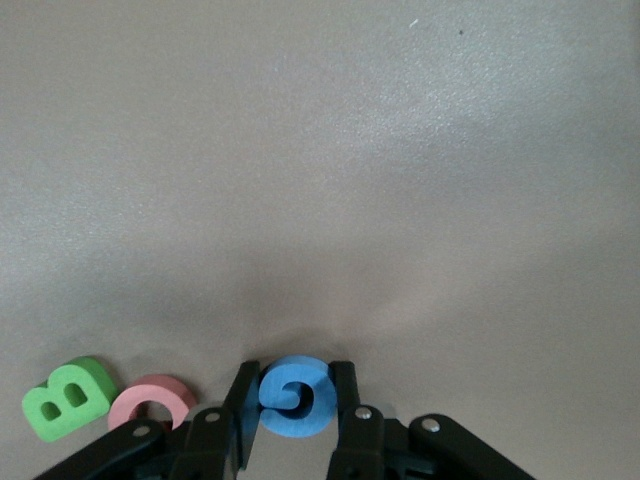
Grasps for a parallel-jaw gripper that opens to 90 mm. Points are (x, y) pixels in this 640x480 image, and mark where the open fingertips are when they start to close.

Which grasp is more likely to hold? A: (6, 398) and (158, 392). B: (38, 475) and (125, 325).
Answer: B

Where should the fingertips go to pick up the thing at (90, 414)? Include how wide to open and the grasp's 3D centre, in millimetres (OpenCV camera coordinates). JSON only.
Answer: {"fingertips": [[74, 307], [120, 460]], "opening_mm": 66, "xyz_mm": [-90, 58, 154]}

